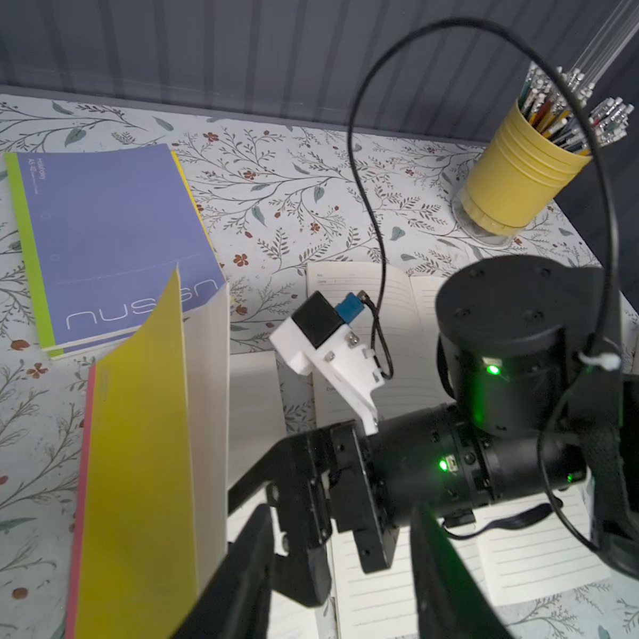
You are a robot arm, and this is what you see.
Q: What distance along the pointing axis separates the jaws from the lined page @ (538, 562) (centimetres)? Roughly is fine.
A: ~13 cm
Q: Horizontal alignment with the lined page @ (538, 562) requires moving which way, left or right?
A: right
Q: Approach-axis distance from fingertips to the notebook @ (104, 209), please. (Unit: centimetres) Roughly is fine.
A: ~30 cm
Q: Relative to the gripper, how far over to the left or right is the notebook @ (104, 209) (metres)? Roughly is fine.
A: 0.23 m left
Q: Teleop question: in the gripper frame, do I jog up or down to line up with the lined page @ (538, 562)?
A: down
